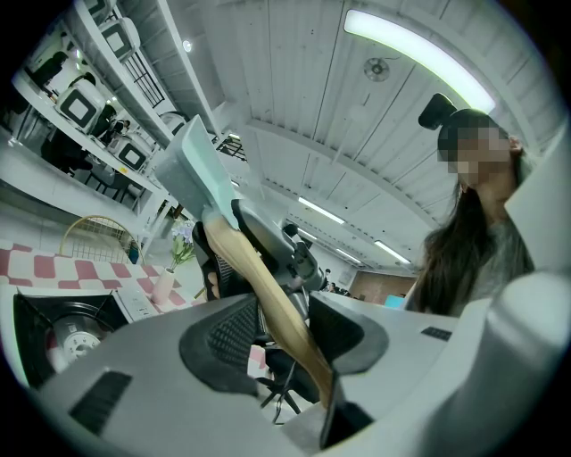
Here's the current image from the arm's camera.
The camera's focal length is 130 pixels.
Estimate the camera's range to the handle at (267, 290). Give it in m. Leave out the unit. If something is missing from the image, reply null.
0.09
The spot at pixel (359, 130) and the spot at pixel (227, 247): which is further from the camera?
spot at pixel (359, 130)
